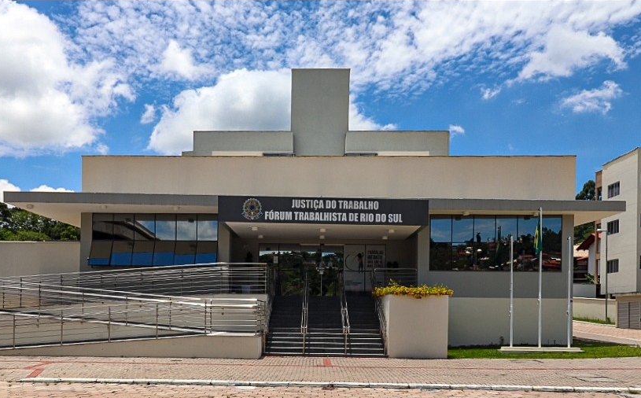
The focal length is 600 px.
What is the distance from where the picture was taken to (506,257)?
22.4 m

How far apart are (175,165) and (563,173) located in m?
15.5

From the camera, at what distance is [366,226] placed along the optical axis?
2088cm

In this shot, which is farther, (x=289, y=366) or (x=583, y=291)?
(x=583, y=291)

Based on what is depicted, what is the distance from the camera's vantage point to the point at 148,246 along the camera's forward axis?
23.5 meters

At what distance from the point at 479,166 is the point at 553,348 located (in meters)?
8.03

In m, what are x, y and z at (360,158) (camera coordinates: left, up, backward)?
(-1.62, 1.64, -24.30)

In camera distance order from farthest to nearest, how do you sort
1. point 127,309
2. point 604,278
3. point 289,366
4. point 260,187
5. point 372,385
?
point 604,278
point 260,187
point 127,309
point 289,366
point 372,385

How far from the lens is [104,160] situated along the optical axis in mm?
24448

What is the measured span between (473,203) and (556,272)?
4.50 metres

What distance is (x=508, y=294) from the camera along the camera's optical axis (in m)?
22.3

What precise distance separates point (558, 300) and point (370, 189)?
802 cm

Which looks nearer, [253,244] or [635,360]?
[635,360]

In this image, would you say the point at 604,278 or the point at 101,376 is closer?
the point at 101,376

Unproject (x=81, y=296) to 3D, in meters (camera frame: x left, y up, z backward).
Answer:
(8.06, -3.27, -20.24)

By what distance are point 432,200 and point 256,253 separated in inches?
353

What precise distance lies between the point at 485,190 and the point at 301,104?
543 inches

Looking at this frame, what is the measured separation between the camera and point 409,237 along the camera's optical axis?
1006 inches

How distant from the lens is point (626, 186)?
47440 millimetres

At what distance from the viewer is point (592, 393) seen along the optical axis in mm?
12345

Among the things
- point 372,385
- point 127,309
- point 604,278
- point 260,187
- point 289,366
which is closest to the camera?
point 372,385

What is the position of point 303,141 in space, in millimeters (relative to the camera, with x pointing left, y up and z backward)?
(942, 3296, -34283)

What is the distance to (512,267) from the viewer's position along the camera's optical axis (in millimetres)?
20764
